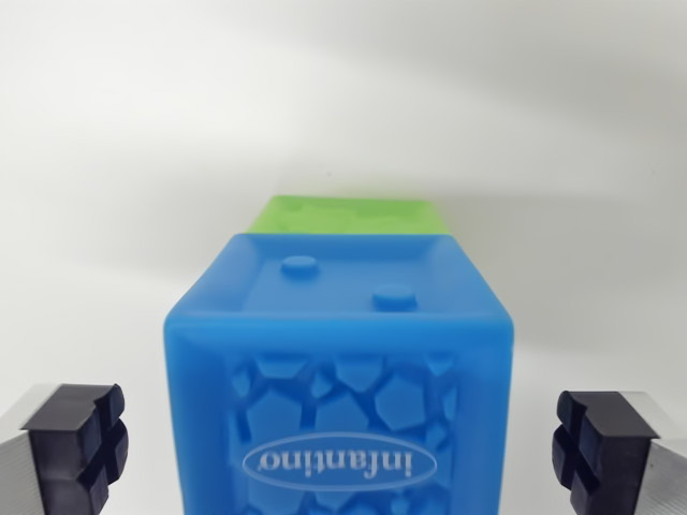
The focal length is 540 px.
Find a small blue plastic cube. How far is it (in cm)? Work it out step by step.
Pixel: (339, 364)
Opposite edges: (169, 374), (510, 374)
Span in the image = 510 - 169 = 341 px
Physical span ≈ 5.3 cm
Distance = focal length * physical span / span in the image = 540 * 5.3 / 341 = 8.4 cm
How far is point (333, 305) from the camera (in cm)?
9.1
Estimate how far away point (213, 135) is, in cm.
17.7
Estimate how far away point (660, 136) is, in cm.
17.7
